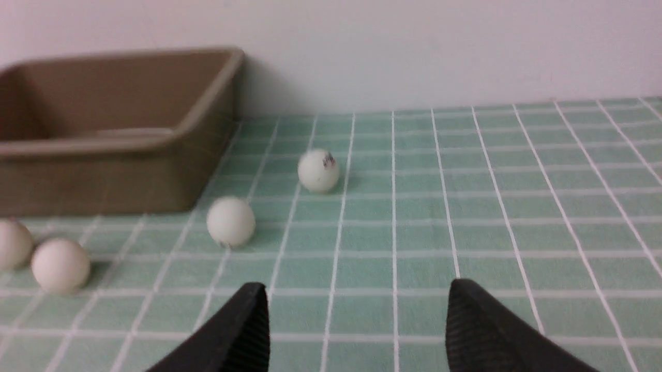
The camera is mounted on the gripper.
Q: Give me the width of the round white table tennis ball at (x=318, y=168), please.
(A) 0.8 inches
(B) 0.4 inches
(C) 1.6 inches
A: C
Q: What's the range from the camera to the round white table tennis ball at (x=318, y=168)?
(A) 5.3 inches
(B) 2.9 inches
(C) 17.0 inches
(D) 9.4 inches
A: C
